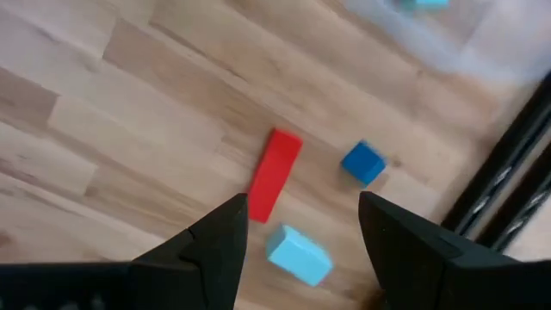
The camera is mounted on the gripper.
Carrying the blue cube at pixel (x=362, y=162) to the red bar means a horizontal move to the left in the frame.
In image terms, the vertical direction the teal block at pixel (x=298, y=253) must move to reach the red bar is up.
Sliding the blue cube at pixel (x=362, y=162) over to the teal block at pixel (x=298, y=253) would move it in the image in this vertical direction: down.
